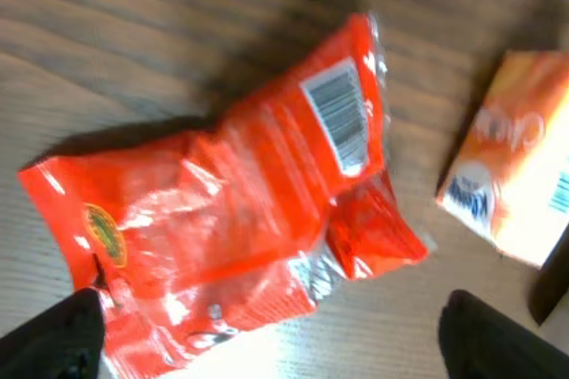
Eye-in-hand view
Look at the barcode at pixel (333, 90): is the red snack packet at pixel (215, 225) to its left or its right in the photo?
left

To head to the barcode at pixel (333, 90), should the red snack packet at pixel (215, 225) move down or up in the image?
up

